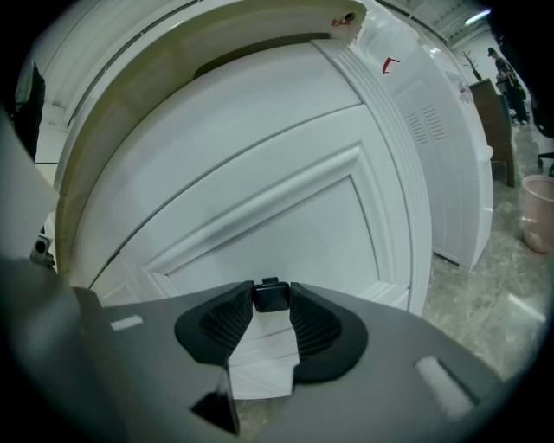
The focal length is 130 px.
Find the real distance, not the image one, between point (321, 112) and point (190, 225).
789 millimeters
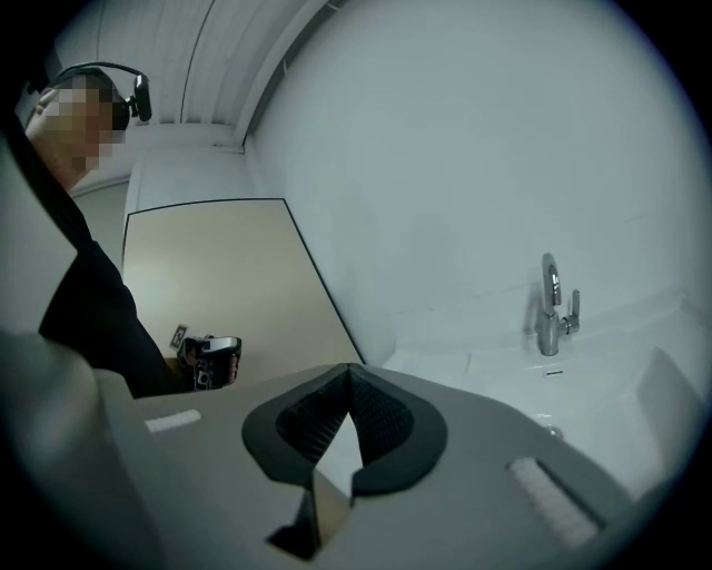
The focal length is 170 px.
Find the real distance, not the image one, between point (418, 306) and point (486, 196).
401 millimeters
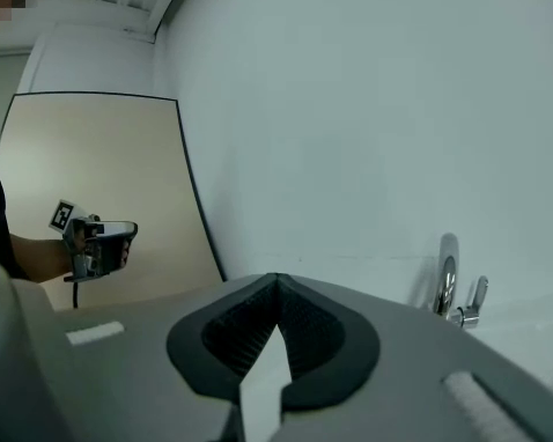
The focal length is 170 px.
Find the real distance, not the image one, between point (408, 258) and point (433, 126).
261 millimeters
